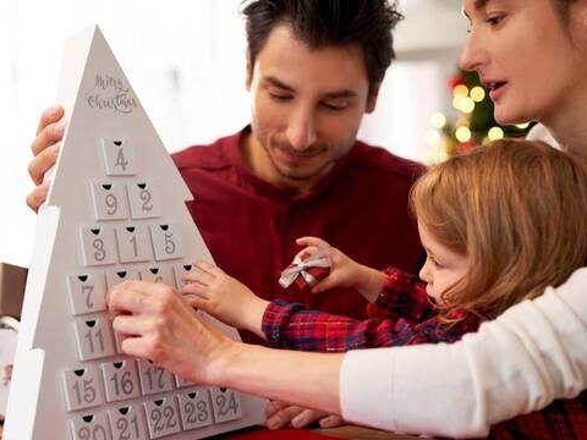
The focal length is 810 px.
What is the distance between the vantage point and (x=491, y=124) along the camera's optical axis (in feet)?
11.0

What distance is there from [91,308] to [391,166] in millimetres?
971

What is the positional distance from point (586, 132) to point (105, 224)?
658mm

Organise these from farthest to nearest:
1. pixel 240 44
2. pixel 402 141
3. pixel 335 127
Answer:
pixel 402 141 → pixel 240 44 → pixel 335 127

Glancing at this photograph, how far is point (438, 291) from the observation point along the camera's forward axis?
3.42 ft

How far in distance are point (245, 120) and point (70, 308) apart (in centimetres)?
209

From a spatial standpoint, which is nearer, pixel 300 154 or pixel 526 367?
pixel 526 367

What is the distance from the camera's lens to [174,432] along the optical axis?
3.51ft

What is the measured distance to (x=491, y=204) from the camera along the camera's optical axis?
0.97 m

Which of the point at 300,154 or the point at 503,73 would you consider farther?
the point at 300,154

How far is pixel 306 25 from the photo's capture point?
1493 millimetres

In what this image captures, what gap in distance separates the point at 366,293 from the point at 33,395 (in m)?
0.53

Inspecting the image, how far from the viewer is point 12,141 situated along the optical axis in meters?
2.49

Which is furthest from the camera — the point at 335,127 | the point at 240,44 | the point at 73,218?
the point at 240,44

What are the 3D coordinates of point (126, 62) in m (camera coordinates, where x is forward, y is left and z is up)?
(2.78, 0.56, 0.53)

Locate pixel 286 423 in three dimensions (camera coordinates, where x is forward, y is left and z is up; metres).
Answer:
(1.18, 0.01, -0.30)

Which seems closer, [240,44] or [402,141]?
[240,44]

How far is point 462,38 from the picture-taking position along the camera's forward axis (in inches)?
160

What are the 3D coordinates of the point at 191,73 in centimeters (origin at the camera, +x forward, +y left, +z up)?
(298, 37, 53)

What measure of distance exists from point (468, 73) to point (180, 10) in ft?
4.08

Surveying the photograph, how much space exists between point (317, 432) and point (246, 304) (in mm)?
230

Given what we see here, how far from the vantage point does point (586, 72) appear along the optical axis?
1079mm

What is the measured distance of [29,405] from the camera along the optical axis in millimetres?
972
